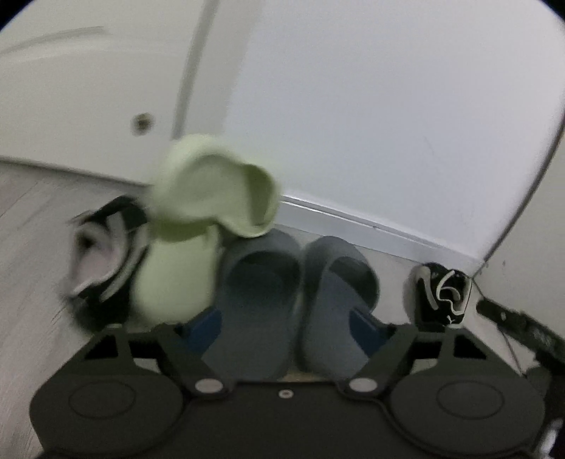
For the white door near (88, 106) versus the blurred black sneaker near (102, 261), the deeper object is the white door.
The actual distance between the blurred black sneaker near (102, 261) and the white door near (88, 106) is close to 36 cm.
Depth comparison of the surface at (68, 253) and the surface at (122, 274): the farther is the surface at (68, 253).
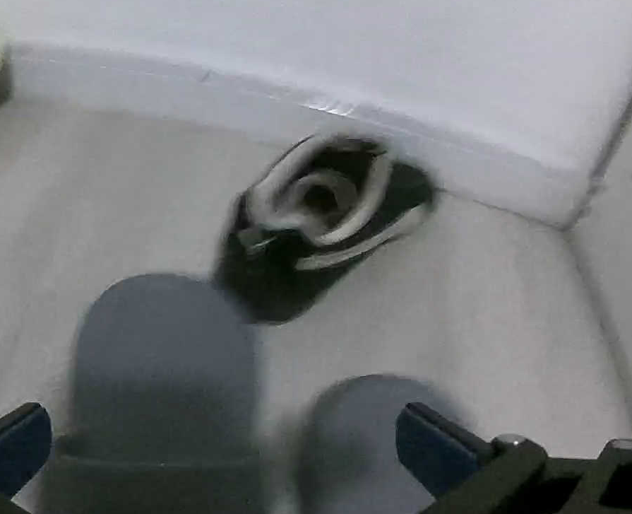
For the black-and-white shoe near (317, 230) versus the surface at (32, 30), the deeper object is the surface at (32, 30).
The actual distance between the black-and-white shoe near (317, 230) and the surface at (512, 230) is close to 30 cm.
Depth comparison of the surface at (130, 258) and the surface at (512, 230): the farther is the surface at (512, 230).
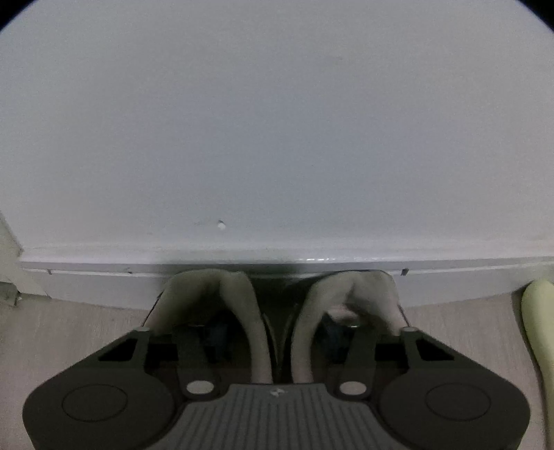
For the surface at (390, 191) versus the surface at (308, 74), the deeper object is the surface at (390, 191).
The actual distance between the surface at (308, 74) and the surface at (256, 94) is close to 3 cm.
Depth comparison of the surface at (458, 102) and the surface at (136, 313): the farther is the surface at (136, 313).
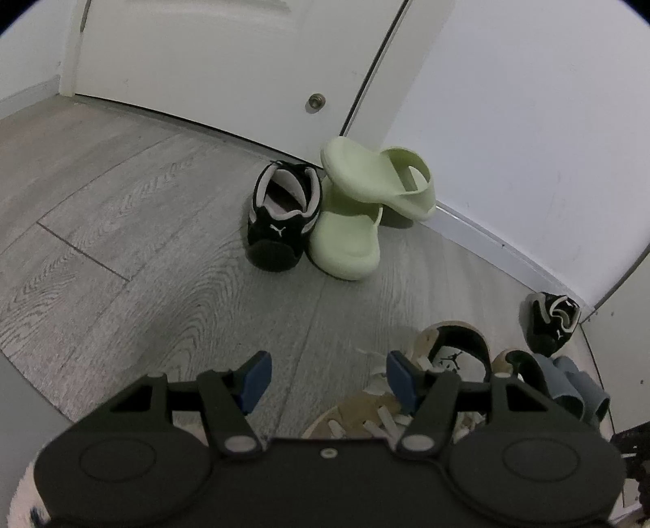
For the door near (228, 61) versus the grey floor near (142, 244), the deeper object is the door.
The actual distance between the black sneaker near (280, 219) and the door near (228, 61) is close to 46 cm.
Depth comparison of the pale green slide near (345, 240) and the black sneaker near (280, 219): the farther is the pale green slide.
